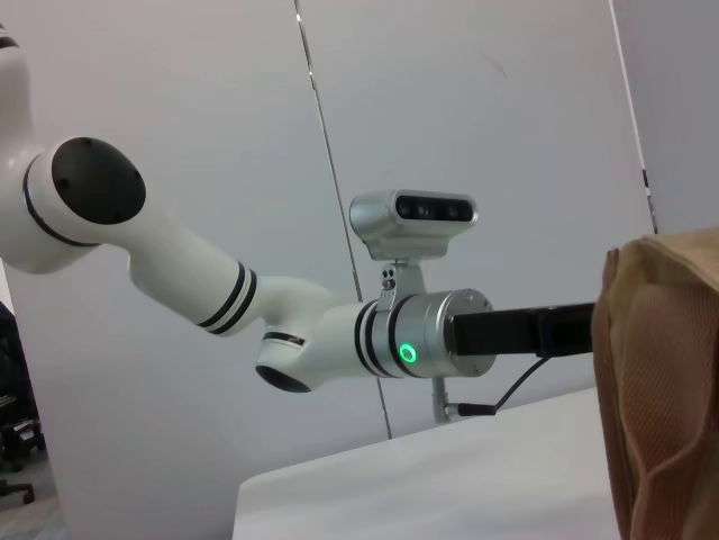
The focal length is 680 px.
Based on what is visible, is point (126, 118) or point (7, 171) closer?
point (7, 171)

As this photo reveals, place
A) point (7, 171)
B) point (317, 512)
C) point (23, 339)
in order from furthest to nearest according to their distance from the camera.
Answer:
1. point (23, 339)
2. point (317, 512)
3. point (7, 171)

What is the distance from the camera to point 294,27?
846 millimetres

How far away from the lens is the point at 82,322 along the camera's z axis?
813mm

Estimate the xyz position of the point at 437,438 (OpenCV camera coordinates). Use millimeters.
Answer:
(86, 204, 835)

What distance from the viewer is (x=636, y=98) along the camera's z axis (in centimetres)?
89.8

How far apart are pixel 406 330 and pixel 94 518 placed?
21.25 inches

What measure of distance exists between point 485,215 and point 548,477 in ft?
1.137

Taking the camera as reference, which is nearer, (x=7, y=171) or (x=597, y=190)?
(x=7, y=171)

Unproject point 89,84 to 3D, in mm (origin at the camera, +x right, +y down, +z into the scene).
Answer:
(-328, -220, 810)

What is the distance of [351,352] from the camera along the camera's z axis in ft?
1.751

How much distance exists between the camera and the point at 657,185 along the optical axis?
0.896 m

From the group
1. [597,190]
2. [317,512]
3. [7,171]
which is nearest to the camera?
[7,171]

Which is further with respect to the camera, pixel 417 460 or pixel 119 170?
pixel 417 460

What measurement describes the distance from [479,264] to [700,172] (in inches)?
11.09

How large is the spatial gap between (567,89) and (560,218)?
0.553 ft

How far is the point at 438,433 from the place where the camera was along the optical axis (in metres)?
0.850

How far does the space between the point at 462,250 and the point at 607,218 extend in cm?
20.2

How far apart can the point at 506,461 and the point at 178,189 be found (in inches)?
19.39

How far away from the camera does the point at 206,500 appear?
83.4 centimetres

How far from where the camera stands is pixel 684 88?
31.90 inches

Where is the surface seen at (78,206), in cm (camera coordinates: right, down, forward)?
(-19.2, -4.3, 45.6)

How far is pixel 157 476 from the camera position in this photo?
2.709 feet
